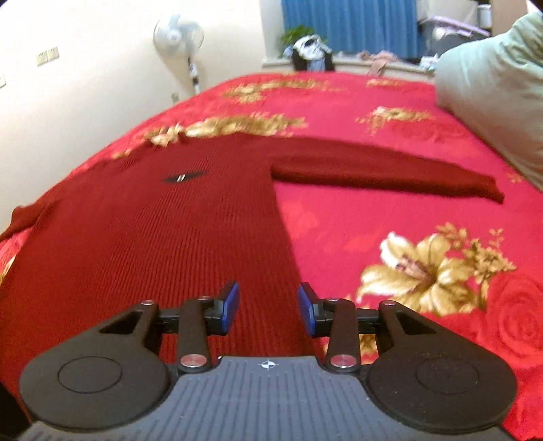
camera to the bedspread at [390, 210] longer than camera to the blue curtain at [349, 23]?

no

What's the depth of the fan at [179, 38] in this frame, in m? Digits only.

1.446

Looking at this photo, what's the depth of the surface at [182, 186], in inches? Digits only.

14.8

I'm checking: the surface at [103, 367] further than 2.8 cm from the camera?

yes

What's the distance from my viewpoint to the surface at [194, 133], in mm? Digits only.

621

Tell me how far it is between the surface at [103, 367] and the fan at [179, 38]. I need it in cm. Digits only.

213.1

